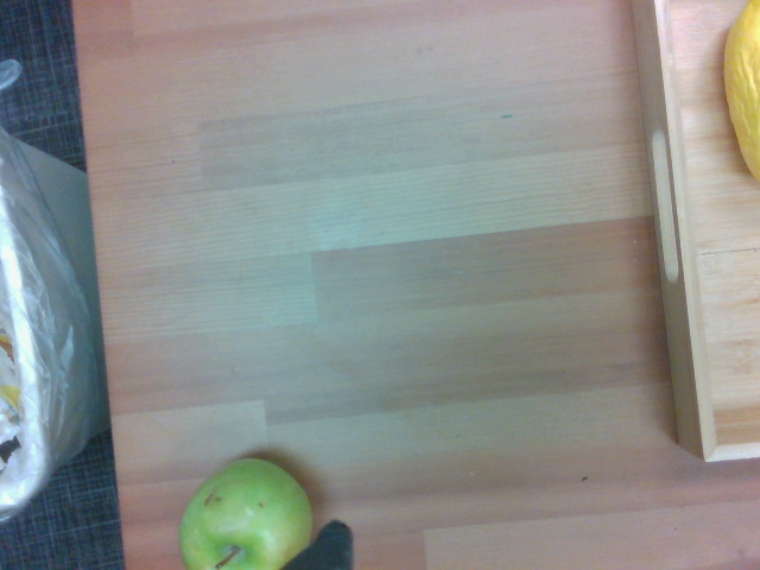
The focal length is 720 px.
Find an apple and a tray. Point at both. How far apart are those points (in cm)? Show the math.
Apple: pixel (246, 519), depth ≈ 38.1 cm
Tray: pixel (666, 226), depth ≈ 42.0 cm
Gap in the image plane ≈ 28.4 cm
Depth gap = 42.0 − 38.1 = 3.9 cm
Straight-line distance = √(gap in the image plane² + depth gap²) = √(28.4² + 3.9²) = 28.7 cm
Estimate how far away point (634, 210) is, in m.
0.432
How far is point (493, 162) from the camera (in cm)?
43.6
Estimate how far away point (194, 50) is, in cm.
44.6
